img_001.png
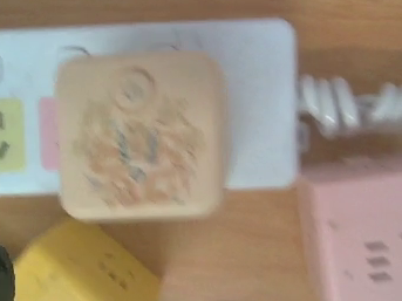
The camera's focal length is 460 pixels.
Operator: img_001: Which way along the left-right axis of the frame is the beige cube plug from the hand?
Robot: left
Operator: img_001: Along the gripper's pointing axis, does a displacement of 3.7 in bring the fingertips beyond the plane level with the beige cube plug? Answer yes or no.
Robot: yes
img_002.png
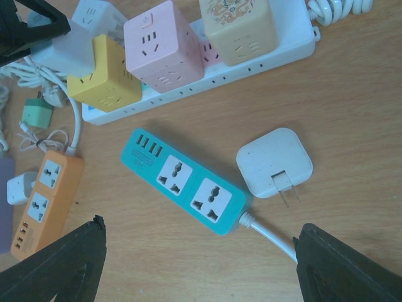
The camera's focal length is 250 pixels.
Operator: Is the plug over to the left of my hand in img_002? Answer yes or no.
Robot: yes
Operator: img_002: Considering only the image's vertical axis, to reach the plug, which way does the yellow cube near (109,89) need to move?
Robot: down
